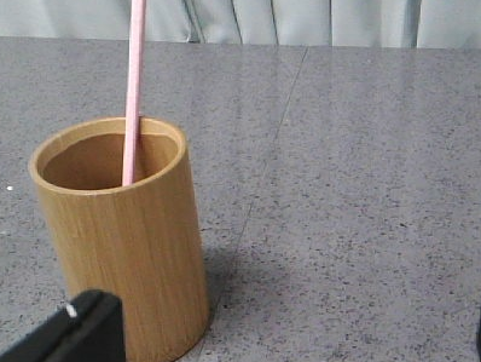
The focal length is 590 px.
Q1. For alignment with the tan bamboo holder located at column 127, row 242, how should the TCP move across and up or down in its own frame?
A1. left by 8.6 cm / down by 7.4 cm

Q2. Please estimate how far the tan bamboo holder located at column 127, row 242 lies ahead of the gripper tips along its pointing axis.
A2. ~17.4 cm

